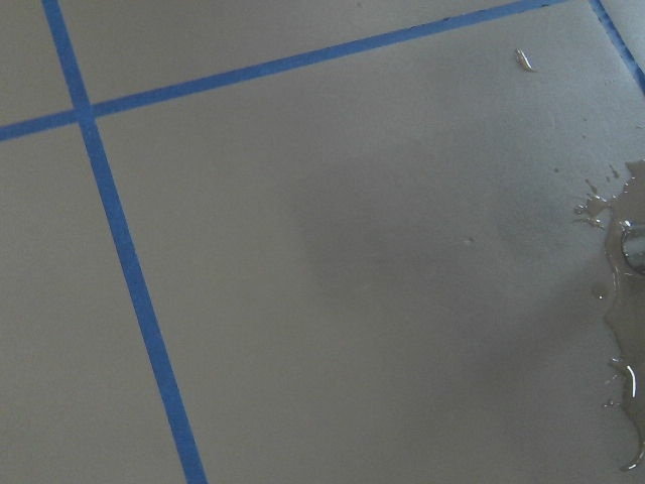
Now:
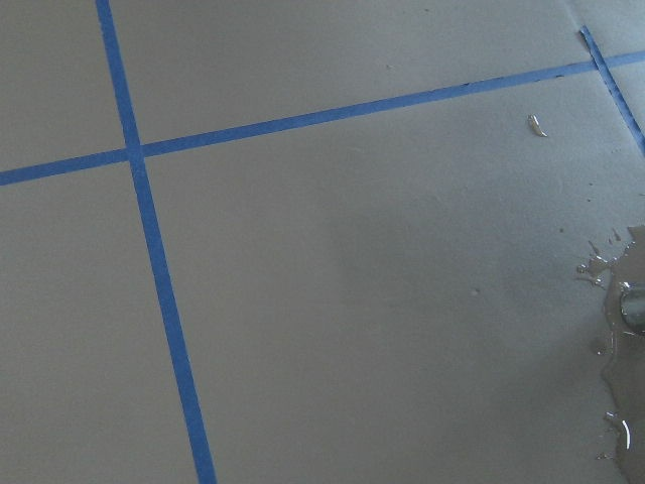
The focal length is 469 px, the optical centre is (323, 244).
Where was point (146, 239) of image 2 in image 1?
[104, 208]
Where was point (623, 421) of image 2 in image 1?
[628, 367]
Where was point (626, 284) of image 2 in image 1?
[627, 223]
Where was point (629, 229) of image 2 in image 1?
[627, 164]
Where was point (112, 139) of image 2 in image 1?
[57, 100]
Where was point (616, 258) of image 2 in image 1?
[615, 196]
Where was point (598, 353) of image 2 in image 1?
[599, 297]
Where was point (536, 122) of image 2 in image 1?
[523, 56]
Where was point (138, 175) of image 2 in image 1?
[90, 138]
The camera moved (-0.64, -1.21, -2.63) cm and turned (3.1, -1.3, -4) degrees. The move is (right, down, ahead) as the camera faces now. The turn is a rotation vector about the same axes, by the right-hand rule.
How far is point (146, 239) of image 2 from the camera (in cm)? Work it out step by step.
Match in image 1: (104, 208)
Lens distortion: small
Corrected for the turn = (104, 208) rotated by (-3.1, 1.3, 4) degrees = (120, 219)
Shift in x = 120 - 146 = -26 px
Pixels from centre = 120 - 323 = -203 px
Depth = (focal length * move right - pixels from centre * move ahead) / shift = (469 * (-0.64) - (-203) * (-2.63)) / (-26) = (-300.16 - 533.89) / (-26) = -834.05 / (-26) = 32.1 cm
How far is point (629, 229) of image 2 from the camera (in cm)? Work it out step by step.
Match in image 1: (627, 164)
Lens distortion: small
Corrected for the turn = (627, 164) rotated by (-3.1, 1.3, 4) degrees = (644, 211)
Shift in y = 211 - 229 = -18 px
Pixels from centre = 211 - 244 = -33 px
Depth = (focal length * move down - pixels from centre * move ahead) / shift = (469 * (-1.21) - (-33) * (-2.63)) / (-18) = (-567.49 - 86.79) / (-18) = -654.28 / (-18) = 36.3 cm
